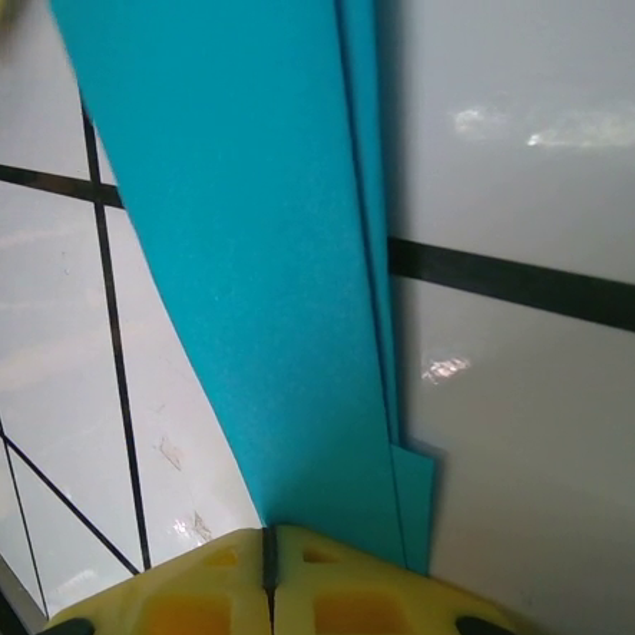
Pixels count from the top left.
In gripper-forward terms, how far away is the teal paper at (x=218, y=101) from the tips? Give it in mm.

Approximately 9 mm.

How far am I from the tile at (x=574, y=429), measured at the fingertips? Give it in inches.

My estimate: 2.2 in.

